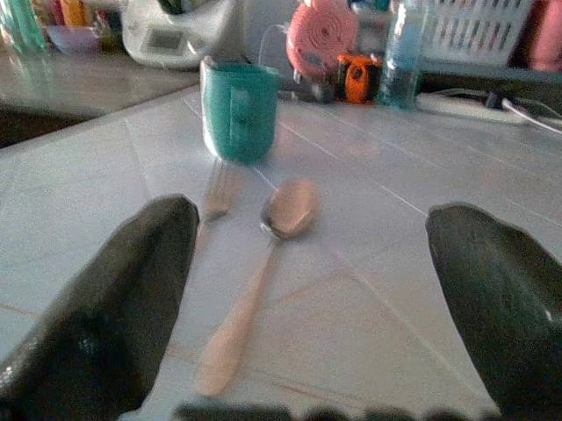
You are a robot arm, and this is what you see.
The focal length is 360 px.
Assess if the spot at (18,288) is at a larger distance from the camera than the spot at (366,93).
1) Yes
2) No
Answer:
2
Given the spot at (111,116) and the spot at (376,231), return the one closer to the camera.
1) the spot at (111,116)
2) the spot at (376,231)
Answer:
2
How far from the spot at (18,288) is the spot at (334,342)?
1) 0.308 m
2) 0.173 m
Answer:
2
between the spot at (528,42) and the spot at (334,342) which is further from camera
1) the spot at (528,42)
2) the spot at (334,342)
Answer:
1
How far does the camera sit from the spot at (220,123)?
1) 1.255 m
2) 0.659 m
3) 2.389 m
4) 0.346 m
Answer:
4
